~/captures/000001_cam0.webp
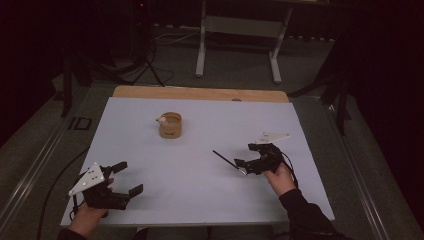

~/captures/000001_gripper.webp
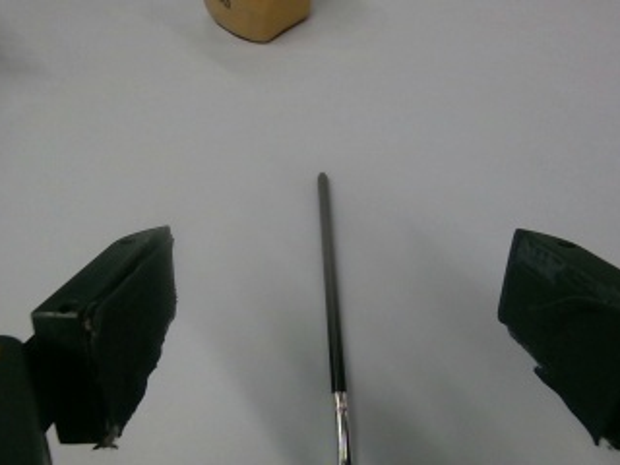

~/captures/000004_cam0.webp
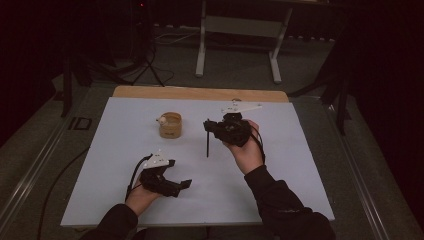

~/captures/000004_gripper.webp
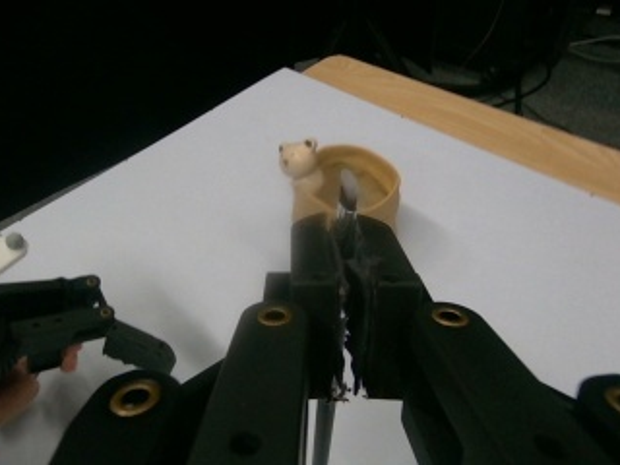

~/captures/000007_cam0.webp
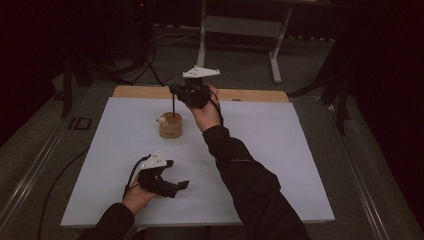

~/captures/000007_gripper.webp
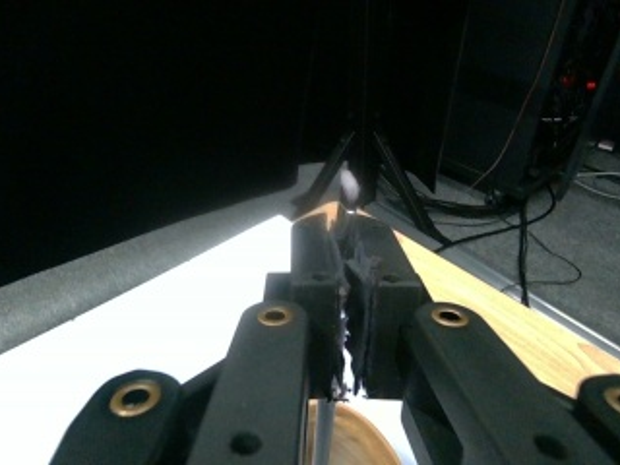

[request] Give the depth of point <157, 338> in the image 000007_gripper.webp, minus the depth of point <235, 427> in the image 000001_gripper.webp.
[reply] 201 millimetres.
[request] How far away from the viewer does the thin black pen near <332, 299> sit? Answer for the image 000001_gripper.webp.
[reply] 193 millimetres.
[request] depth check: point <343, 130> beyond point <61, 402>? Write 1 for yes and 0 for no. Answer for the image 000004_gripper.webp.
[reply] 1
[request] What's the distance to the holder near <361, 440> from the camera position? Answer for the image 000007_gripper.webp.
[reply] 235 millimetres.
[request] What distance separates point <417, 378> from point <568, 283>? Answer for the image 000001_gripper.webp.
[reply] 110 millimetres.
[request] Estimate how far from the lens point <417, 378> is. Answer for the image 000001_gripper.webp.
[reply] 172 millimetres.
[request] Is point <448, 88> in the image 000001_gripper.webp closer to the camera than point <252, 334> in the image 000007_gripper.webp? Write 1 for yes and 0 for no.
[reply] 0
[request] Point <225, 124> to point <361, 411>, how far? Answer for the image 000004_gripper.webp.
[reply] 358 millimetres.
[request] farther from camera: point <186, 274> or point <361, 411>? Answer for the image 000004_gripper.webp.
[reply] Point <186, 274>.
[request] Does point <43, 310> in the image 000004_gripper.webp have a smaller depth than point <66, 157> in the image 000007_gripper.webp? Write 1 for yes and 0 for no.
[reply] 1
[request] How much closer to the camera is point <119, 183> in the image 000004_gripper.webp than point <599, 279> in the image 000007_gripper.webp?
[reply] 812 millimetres.
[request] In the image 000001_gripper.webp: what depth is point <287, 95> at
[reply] 272 millimetres.
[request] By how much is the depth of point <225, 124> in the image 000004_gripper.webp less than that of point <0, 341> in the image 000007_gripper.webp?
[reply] 613 millimetres.
